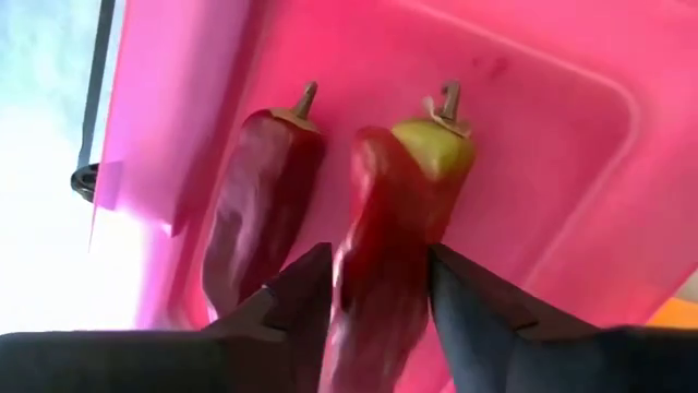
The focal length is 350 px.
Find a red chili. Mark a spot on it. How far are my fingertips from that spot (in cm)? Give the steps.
Where the fingertips would meet: at (384, 261), depth ≈ 11.0 cm
Red chili: at (279, 149), depth ≈ 14.8 cm
Forward = object depth - fingertip depth = 14.8 - 11.0 = 3.8 cm
Right of the fingertips ≈ -4.0 cm
Down from the fingertips ≈ -4.0 cm
Total distance = sqrt(forward^2 + right^2 + down^2) = sqrt(3.8^2 + (-4.0)^2 + (-4.0)^2) = 6.8 cm
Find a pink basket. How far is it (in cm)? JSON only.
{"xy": [575, 216], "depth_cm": 13.9}
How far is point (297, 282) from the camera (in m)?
0.08
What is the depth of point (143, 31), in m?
0.13
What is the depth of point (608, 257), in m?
0.14
